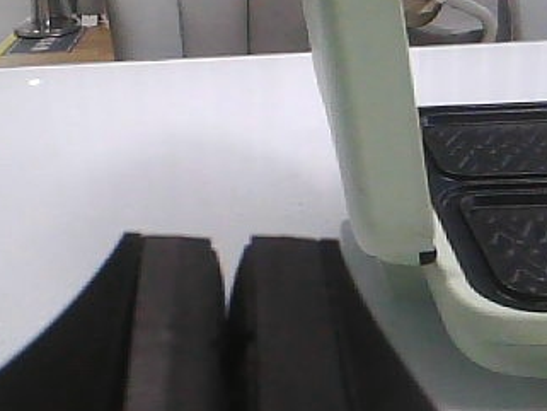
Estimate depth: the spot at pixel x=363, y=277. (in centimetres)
50.4 centimetres.
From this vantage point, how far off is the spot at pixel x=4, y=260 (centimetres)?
54.1 centimetres.
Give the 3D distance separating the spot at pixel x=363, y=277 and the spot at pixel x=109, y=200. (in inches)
8.3 inches.
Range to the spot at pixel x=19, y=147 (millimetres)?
707 millimetres.
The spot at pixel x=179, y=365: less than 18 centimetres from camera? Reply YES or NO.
YES.
